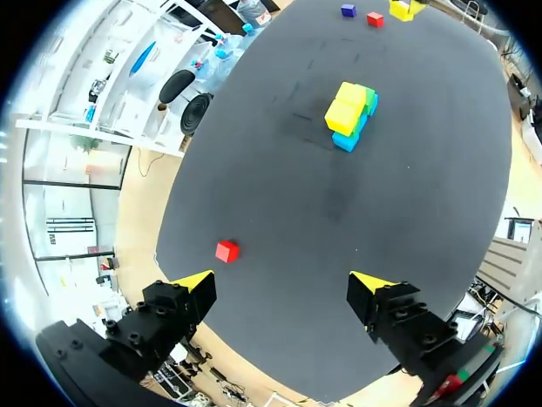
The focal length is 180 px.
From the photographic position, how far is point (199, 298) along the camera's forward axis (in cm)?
8.3

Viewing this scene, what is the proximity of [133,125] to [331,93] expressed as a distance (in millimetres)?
1392

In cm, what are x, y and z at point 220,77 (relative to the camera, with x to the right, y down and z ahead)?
(-35.1, -84.2, 98.0)

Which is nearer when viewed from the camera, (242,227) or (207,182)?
(242,227)

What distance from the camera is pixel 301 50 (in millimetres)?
302

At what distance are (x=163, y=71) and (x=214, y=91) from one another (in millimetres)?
449

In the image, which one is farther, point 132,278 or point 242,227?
point 132,278

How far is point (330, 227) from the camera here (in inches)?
10.55

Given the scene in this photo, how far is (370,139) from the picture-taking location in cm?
24.3

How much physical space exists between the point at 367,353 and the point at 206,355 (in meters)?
1.747

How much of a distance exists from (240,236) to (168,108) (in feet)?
4.454

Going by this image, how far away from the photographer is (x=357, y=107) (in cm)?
17.5

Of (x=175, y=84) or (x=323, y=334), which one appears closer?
(x=323, y=334)

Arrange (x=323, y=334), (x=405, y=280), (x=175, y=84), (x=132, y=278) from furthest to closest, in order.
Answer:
(x=132, y=278), (x=175, y=84), (x=323, y=334), (x=405, y=280)

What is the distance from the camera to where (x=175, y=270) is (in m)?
0.433

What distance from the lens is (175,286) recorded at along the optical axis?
0.073 m

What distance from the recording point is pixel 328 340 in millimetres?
253

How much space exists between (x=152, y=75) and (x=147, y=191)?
144.8 centimetres

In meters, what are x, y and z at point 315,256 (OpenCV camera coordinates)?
(0.069, 0.084, 0.277)

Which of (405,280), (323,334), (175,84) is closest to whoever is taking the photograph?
(405,280)

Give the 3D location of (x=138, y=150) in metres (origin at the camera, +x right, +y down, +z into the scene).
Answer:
(-2.045, -0.818, 2.187)

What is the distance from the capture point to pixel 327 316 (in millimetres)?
259

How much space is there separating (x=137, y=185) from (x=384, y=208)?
9.092 feet
